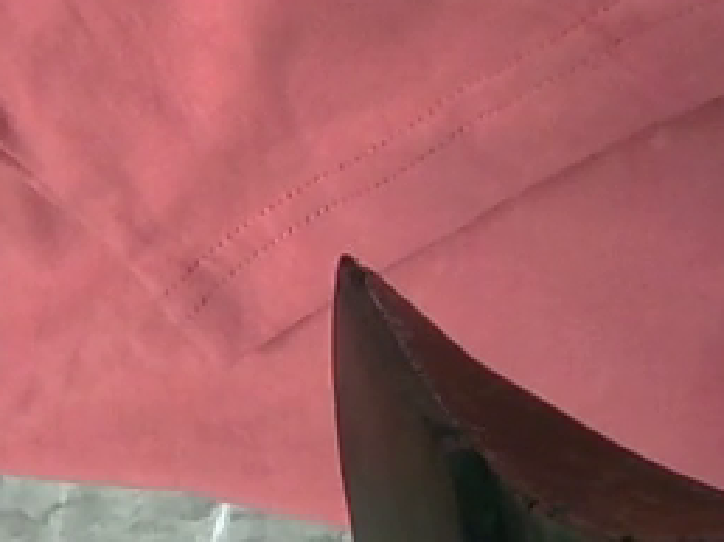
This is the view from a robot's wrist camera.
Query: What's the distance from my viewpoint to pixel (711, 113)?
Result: about 7.7 inches
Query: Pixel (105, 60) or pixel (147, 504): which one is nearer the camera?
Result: pixel (105, 60)
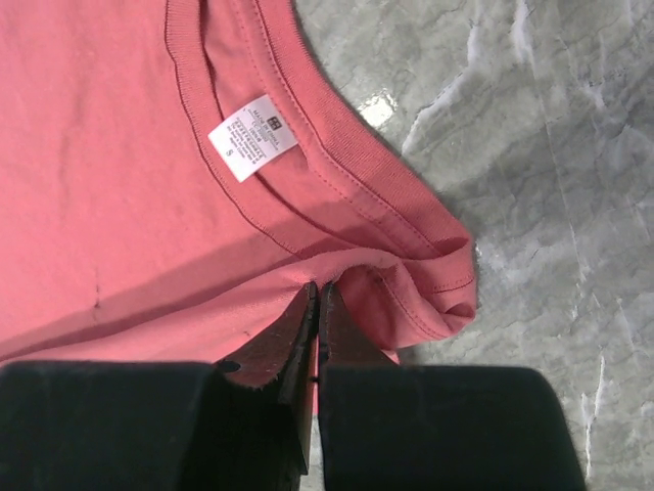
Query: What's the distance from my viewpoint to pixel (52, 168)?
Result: about 10.3 inches
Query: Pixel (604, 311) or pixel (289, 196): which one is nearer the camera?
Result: pixel (604, 311)
